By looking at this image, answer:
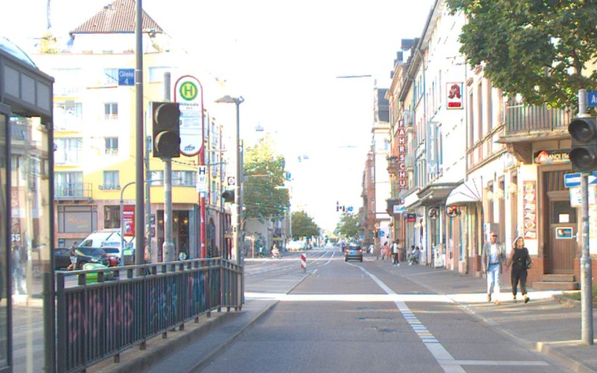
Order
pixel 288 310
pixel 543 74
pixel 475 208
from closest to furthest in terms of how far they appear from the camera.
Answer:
pixel 288 310
pixel 543 74
pixel 475 208

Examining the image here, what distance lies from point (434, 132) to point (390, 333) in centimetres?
4242

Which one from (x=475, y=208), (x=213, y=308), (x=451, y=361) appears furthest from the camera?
(x=475, y=208)

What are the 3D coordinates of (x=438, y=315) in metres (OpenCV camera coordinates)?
(2.94, 2.59, 22.62)

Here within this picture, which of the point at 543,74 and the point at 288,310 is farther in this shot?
the point at 543,74

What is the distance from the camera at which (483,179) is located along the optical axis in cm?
4122

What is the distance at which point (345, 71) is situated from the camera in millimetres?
48409

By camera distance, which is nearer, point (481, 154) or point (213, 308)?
point (213, 308)

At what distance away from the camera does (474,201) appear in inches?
1803

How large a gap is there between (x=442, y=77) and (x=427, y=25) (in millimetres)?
6089

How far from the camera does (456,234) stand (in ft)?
171

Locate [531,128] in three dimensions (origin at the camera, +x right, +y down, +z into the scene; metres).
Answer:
(6.63, -1.57, 30.64)

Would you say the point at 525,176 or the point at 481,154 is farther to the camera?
the point at 481,154

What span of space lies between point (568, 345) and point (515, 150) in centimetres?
1703

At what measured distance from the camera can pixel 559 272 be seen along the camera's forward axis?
30.8m

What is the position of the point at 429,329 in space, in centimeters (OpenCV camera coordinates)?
(232, 240, 1892)

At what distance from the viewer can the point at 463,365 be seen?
13.1 m

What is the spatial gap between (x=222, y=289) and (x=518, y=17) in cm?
902

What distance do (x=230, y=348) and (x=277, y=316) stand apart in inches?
271

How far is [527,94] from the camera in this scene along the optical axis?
91.2 feet

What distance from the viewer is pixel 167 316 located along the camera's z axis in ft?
46.6

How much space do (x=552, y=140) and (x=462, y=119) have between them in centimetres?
1752

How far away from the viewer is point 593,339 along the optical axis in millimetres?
15232
